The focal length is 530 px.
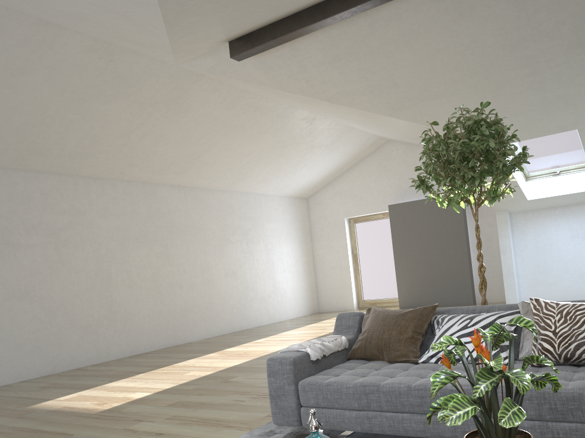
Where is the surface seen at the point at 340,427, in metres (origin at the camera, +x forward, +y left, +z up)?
(2.72, -0.25, -1.11)

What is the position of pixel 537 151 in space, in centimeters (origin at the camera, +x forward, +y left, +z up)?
(805, -380, 105)

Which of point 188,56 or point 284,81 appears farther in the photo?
point 284,81

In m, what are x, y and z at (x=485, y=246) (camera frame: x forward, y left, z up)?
(10.29, -3.86, -0.54)

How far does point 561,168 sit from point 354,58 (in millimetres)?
4387

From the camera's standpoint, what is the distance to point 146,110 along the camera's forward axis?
288 inches

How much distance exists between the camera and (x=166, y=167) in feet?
29.2

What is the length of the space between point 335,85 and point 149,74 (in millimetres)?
2263

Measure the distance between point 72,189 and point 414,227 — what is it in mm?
6441

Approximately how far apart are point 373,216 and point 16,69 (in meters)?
7.88

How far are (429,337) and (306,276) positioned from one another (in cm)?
923

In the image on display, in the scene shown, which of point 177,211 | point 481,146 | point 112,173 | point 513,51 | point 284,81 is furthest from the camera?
point 177,211

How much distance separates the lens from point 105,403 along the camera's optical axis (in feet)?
16.1

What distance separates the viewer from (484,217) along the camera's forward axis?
1034 centimetres

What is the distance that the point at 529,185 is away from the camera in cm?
870

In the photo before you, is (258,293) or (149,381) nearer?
(149,381)

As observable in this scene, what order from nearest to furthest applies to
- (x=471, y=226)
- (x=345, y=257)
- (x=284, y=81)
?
1. (x=284, y=81)
2. (x=471, y=226)
3. (x=345, y=257)

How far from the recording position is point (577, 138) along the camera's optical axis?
24.9ft

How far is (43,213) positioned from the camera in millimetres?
7570

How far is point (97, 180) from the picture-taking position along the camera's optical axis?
8.34 meters

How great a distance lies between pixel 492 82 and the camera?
620 cm

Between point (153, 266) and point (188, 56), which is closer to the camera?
point (188, 56)

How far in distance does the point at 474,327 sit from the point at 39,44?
510 centimetres
